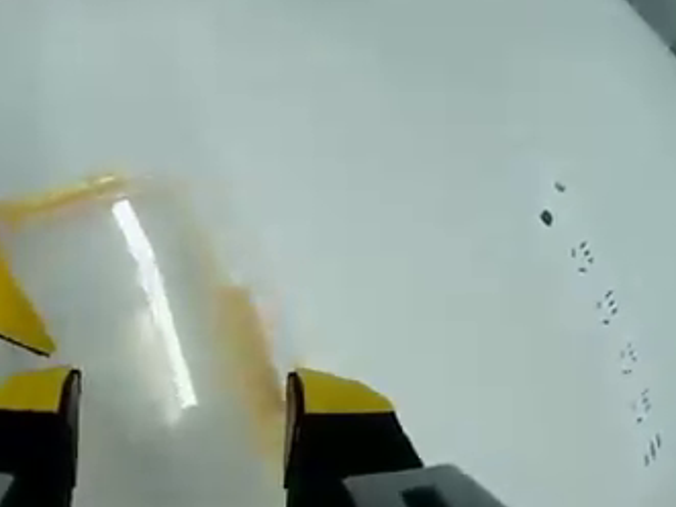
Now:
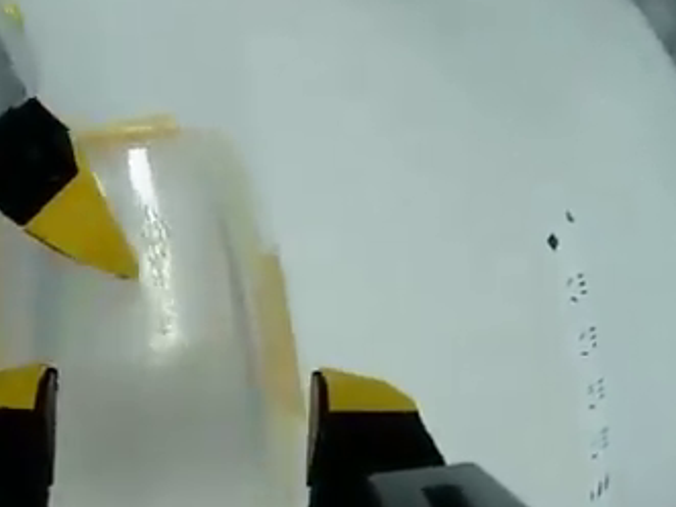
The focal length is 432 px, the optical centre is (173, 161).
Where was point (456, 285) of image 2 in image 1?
[448, 280]
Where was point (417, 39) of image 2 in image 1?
[363, 45]
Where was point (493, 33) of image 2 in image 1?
[440, 23]
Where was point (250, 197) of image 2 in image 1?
[214, 235]
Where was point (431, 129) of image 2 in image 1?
[392, 130]
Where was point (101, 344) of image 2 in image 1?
[85, 406]
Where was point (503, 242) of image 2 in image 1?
[489, 226]
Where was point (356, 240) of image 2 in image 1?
[332, 257]
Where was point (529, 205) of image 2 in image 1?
[510, 182]
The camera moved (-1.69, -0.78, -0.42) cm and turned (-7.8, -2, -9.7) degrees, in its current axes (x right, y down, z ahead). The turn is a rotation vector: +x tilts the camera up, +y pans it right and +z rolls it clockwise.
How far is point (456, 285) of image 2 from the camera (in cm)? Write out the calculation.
Match in image 1: (448, 280)
Lens distortion: too large to triangulate
Depth ~ 20.4 cm
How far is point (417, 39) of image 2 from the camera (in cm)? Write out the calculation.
Match in image 1: (363, 45)
Lens distortion: too large to triangulate
Depth ~ 29.2 cm
